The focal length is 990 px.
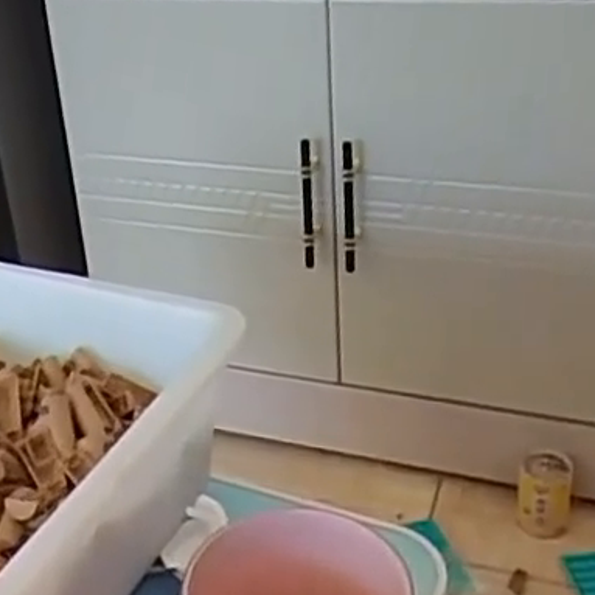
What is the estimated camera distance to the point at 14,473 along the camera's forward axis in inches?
23.40

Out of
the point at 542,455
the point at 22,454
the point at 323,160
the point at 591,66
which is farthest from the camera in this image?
the point at 542,455

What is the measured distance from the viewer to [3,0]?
1152 mm

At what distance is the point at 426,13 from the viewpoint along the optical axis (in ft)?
3.448

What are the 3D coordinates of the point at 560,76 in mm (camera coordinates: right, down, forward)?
(278, -236, 1065)

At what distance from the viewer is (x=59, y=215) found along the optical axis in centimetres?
129.5

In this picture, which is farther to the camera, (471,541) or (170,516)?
(471,541)

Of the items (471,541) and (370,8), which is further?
(471,541)

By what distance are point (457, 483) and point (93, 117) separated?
2.278 feet

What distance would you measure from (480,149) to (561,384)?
31.9 cm

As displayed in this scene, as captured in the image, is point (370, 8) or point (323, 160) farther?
point (323, 160)

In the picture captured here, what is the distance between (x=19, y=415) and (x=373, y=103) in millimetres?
633

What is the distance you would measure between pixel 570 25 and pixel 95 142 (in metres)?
0.637

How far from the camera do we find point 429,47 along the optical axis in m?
1.078

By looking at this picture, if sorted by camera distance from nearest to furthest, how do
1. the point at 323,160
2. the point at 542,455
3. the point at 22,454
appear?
the point at 22,454, the point at 323,160, the point at 542,455

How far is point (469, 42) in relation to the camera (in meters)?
1.062

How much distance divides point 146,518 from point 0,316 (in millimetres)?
209

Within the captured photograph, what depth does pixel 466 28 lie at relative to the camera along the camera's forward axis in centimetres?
105.1

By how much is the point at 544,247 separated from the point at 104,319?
0.635m

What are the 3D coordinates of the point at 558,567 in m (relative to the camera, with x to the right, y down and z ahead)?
(0.317, 0.329, 1.280)

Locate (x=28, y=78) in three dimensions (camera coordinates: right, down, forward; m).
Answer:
(-0.342, -0.279, 1.216)

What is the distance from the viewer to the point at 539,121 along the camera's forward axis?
110.1 centimetres

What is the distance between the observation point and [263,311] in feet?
4.340
